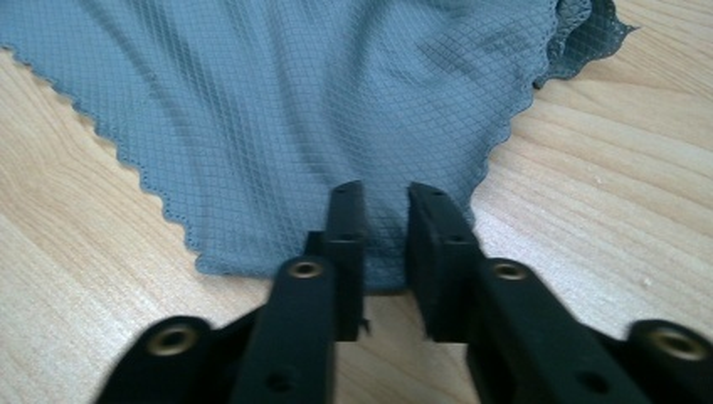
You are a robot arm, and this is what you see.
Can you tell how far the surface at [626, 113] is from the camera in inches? About 5.2 inches.
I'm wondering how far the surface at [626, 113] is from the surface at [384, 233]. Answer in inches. About 4.1 inches.
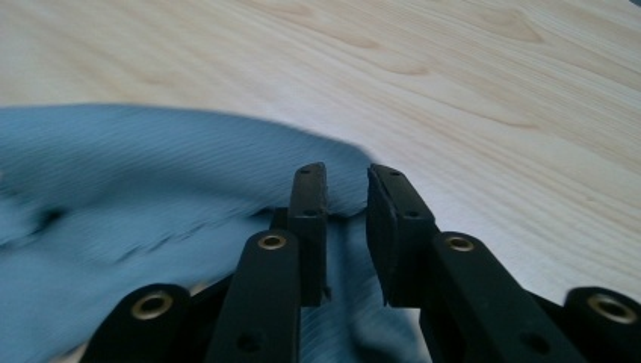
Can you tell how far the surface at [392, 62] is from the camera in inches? About 7.4 inches.
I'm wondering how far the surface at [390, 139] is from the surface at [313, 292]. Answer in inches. About 4.3 inches.
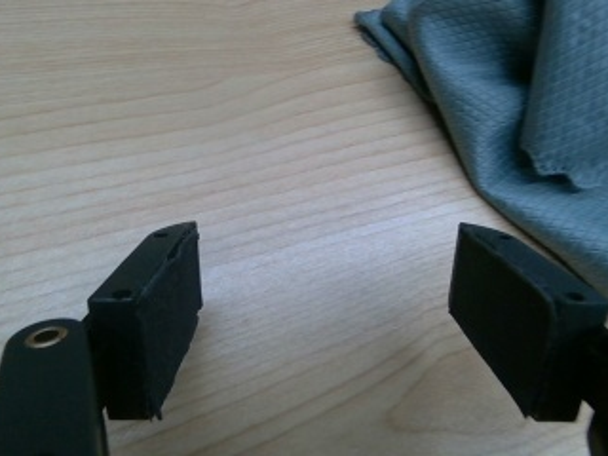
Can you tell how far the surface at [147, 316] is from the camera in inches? About 2.6 inches.
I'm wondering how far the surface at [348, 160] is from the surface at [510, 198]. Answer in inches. About 2.2 inches.
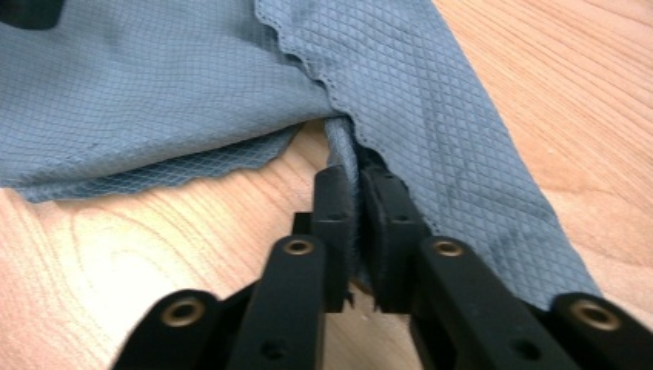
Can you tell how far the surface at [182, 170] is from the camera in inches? About 4.0 inches.
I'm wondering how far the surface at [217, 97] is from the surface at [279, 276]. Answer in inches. About 2.6 inches.
